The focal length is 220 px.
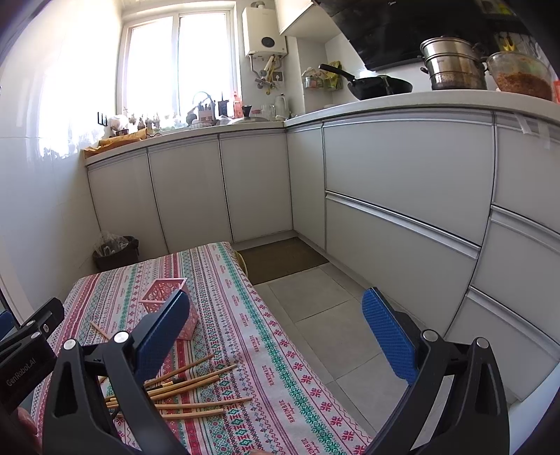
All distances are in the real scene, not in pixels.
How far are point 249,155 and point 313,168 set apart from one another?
0.376 meters

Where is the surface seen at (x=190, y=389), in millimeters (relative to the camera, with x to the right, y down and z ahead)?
(-129, 239, 242)

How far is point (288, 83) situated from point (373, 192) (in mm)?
1335

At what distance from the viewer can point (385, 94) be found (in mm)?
688

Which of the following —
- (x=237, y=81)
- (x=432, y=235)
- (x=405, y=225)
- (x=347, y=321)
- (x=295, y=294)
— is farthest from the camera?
(x=237, y=81)

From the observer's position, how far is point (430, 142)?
1.385 feet

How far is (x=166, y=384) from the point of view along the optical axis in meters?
0.243

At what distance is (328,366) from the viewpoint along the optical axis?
56.7cm

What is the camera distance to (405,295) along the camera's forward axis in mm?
623

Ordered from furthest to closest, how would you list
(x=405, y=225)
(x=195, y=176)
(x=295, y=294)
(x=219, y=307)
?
(x=195, y=176) > (x=295, y=294) > (x=405, y=225) > (x=219, y=307)

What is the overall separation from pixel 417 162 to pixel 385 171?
13.0 cm

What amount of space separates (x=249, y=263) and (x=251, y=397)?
97.5 cm

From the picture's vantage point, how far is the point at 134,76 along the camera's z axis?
1163mm

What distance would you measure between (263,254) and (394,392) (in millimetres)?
1014

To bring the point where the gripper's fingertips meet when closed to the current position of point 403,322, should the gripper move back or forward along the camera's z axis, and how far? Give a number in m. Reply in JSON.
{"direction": "back", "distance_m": 0.055}

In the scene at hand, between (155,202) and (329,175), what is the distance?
89.5 cm

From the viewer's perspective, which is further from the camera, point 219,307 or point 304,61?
point 304,61

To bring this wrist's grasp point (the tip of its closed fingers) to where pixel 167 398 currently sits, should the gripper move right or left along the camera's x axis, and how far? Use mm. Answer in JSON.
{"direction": "left", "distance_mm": 166}

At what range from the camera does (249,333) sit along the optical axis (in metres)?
0.359

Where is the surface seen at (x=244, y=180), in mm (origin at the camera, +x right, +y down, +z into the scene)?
(-177, -288, 1188)

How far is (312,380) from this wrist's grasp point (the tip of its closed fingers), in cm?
22.5

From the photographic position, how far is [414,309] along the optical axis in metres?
0.588

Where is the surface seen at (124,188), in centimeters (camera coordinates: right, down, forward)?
(-81.4, -23.1, 93.1)

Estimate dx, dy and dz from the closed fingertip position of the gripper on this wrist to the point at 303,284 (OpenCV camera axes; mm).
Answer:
(126, 210, 861)

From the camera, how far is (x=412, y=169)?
50.7 cm

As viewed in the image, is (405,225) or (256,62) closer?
(405,225)
